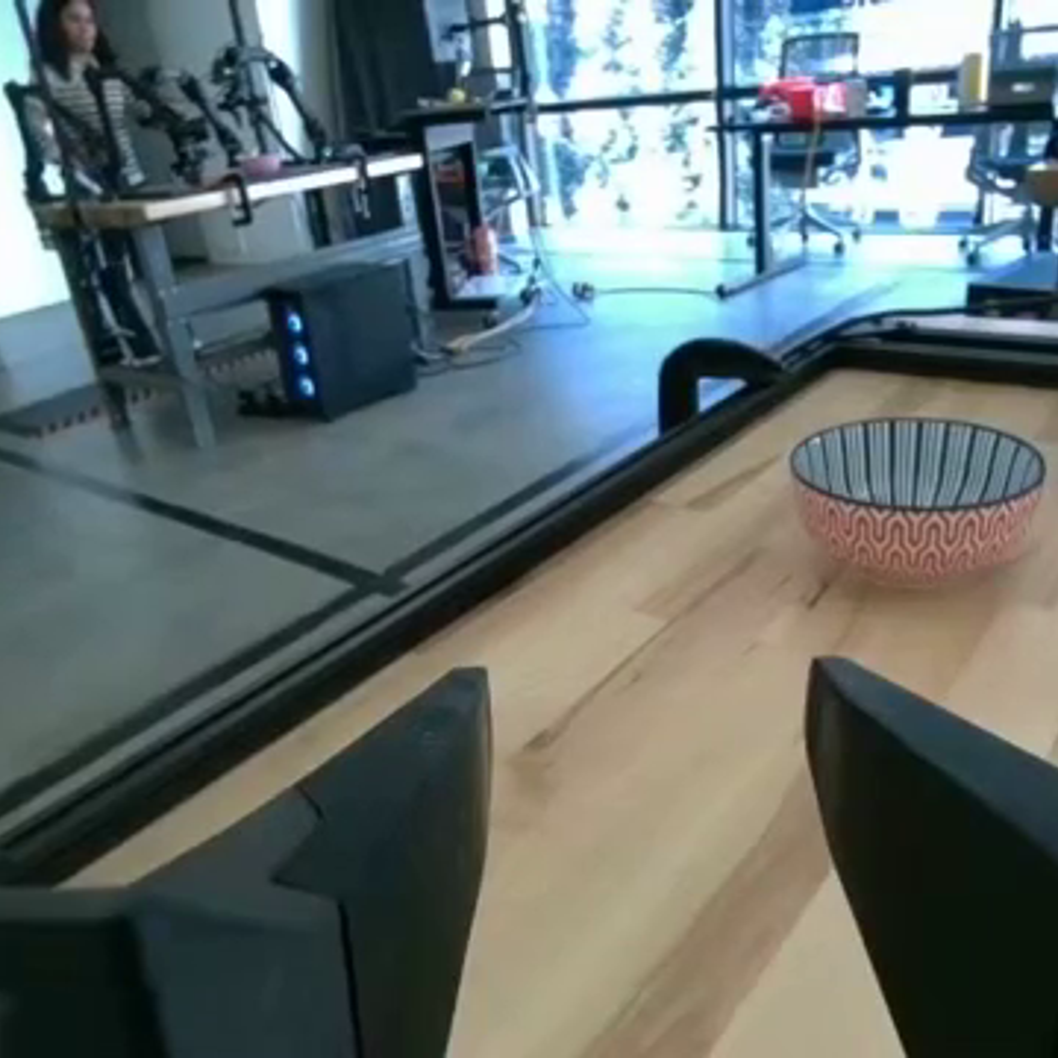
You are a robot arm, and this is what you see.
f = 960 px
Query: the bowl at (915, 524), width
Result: roughly 0.11 meters
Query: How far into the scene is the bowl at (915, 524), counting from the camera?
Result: Somewhere near 0.44 meters.
